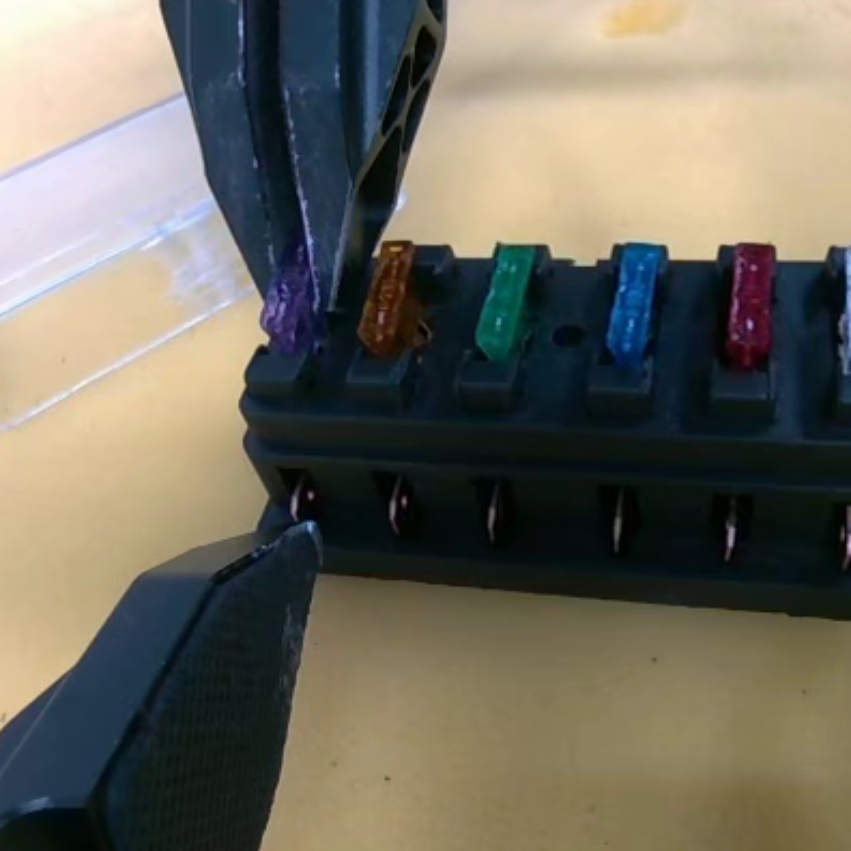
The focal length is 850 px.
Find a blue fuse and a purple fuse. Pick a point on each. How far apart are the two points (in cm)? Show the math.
Blue fuse: at (639, 269), depth ≈ 11.3 cm
Purple fuse: at (295, 323), depth ≈ 11.3 cm
Offset across the image ≈ 4.6 cm
Depth offset = 11.3 - 11.3 = 0.0 cm
Straight-line distance = sqrt(offset across the image^2 + depth offset^2) = sqrt(4.6^2 + 0.0^2) = 4.6 cm
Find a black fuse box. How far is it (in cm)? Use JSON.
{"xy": [671, 480], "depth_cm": 10.9}
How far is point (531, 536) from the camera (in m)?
0.12
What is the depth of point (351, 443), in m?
0.12
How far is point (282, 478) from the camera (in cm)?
12.0
